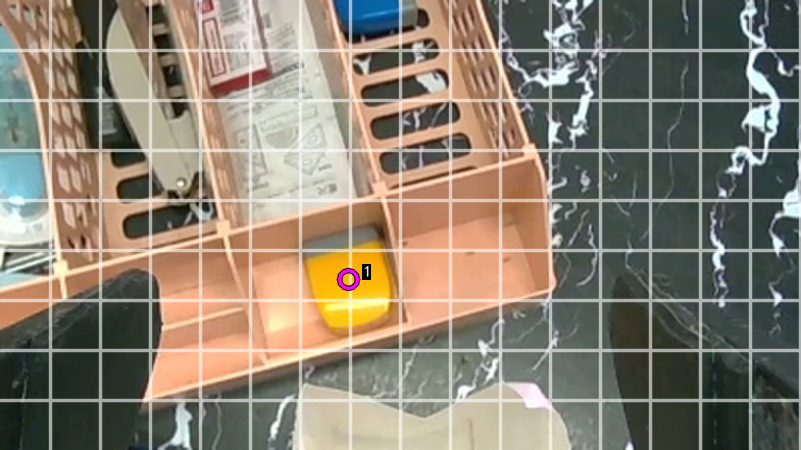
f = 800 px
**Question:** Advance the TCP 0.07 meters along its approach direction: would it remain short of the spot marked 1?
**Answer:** yes

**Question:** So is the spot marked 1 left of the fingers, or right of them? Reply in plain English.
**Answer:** From what I can see, left.

